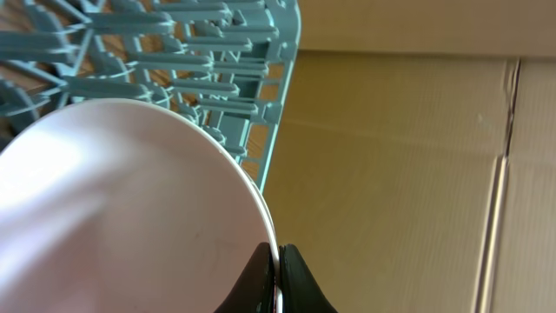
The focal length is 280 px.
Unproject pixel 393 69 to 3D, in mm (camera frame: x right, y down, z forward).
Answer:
(266, -193, 630)

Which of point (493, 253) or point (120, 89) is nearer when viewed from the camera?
point (120, 89)

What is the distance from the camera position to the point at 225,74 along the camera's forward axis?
38.6cm

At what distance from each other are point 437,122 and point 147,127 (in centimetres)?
60.9

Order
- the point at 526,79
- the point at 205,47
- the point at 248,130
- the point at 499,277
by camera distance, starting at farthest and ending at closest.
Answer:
the point at 526,79
the point at 499,277
the point at 248,130
the point at 205,47

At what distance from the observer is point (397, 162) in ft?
1.912

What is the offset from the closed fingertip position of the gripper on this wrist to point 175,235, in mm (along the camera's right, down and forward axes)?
(-47, 3, 37)

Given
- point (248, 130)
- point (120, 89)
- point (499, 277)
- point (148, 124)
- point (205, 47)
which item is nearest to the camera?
point (148, 124)

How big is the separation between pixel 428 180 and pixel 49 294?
23.48 inches

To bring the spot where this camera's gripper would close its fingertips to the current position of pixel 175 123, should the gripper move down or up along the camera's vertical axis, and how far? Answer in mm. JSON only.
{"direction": "up", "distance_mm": 46}

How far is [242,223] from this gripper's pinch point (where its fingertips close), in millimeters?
29

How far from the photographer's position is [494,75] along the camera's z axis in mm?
567

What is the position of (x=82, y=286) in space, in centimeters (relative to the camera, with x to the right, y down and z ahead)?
(-8.5, 5.8, 12.2)

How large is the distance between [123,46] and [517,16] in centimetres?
57.9

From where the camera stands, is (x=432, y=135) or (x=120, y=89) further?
(x=432, y=135)

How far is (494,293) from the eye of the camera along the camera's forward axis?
1.593 feet

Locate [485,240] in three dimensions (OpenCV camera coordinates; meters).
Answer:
(0.381, 0.155, 0.507)

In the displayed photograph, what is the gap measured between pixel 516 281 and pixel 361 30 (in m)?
0.534

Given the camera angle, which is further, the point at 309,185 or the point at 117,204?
the point at 309,185

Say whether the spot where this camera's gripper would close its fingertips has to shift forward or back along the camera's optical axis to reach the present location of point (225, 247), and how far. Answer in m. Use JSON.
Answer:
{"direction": "forward", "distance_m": 0.030}

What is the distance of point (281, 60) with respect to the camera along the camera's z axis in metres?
0.398

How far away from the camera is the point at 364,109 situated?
2.065 feet

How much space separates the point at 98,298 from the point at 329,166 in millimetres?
536

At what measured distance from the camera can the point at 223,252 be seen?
0.411ft

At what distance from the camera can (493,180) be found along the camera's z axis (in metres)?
0.525

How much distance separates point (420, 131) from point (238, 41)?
45.0cm

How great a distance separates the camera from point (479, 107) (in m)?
0.561
